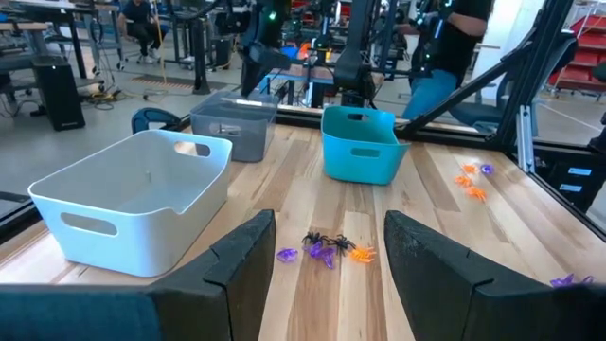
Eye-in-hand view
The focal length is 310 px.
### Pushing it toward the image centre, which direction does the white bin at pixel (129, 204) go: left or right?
right

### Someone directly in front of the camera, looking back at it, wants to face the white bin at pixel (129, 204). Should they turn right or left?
right

